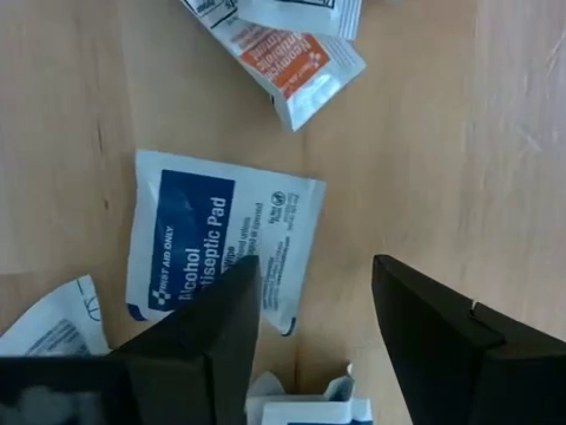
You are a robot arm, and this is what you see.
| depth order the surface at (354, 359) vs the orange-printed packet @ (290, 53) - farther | the surface at (354, 359) |
